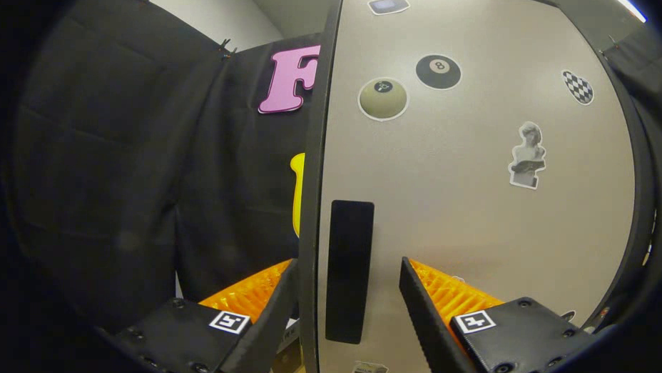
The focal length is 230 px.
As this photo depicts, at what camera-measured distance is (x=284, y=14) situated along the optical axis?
146.4 centimetres

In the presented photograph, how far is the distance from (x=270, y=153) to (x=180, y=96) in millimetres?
468

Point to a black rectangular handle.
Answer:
[349, 270]

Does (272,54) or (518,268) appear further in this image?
(272,54)

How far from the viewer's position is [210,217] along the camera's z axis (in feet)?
2.28

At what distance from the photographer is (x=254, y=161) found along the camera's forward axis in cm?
68.6

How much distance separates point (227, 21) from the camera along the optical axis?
42.78 inches

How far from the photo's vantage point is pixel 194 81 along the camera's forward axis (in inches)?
28.33

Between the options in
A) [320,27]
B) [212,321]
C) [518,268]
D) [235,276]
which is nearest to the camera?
[212,321]

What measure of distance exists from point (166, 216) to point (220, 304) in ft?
2.46

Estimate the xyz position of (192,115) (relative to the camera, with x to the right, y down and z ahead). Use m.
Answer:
(-0.533, -0.291, 0.739)

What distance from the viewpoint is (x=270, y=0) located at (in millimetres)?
1266

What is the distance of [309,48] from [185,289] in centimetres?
106.4

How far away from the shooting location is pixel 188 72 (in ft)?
2.24

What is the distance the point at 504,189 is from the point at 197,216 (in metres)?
0.82

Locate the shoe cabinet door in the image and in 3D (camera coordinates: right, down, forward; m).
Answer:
[478,187], at (0.105, 0.003, 0.145)

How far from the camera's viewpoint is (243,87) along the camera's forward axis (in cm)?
75.5

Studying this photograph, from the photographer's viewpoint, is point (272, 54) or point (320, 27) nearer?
point (272, 54)

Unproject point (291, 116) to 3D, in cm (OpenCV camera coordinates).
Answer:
(-12.1, -23.6, 65.9)
